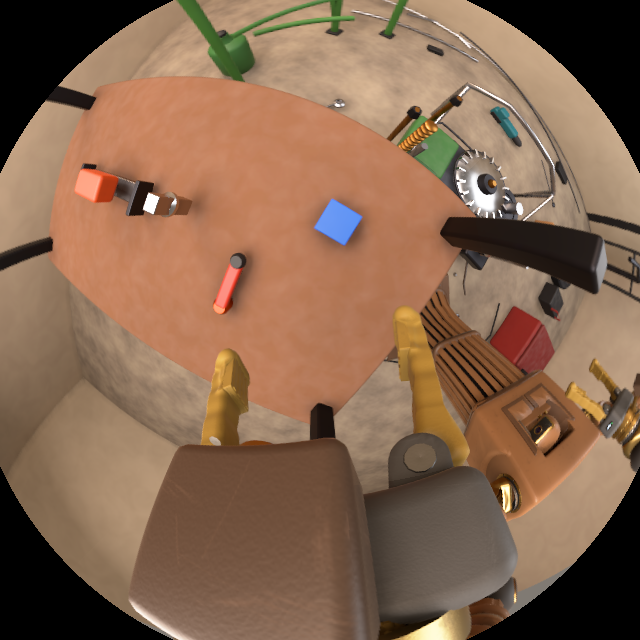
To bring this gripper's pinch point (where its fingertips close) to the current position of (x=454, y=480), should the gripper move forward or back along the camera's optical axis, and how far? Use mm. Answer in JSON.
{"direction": "back", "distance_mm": 107}

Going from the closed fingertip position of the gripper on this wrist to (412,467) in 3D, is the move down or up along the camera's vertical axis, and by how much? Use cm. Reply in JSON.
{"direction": "down", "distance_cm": 2.1}

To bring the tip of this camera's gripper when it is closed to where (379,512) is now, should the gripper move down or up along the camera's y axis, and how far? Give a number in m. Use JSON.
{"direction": "down", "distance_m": 0.019}

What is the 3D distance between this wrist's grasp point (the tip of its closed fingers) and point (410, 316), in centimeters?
6.1

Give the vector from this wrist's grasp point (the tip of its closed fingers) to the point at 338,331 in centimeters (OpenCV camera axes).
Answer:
(4.2, 0.7, 30.8)

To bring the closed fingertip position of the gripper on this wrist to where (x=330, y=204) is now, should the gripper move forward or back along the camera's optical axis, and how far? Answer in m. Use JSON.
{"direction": "forward", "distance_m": 0.176}

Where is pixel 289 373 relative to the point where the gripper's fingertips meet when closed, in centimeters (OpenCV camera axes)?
(-6.9, 10.9, 35.1)

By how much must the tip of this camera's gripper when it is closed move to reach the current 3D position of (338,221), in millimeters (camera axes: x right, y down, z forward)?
(33, -180, 188)

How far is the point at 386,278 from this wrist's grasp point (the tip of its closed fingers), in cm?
31.0

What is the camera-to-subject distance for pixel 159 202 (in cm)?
21.2

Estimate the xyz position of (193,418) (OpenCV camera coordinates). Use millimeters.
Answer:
(-1310, 1020, 1761)

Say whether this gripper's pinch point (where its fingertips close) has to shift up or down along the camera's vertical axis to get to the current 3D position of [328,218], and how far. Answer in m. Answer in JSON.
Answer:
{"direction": "up", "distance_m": 0.184}

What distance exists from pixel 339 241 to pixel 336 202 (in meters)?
0.07

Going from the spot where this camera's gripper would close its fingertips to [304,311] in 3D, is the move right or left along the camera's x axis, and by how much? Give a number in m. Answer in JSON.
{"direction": "left", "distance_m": 0.028}

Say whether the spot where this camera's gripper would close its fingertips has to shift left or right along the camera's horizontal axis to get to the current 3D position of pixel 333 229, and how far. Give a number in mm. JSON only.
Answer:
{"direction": "right", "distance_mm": 25}

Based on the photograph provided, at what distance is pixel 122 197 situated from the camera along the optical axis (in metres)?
0.28

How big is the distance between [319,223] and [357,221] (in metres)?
0.06

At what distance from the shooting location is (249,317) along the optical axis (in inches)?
16.76

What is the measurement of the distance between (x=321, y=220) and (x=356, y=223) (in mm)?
58

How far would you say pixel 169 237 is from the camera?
1.136 feet
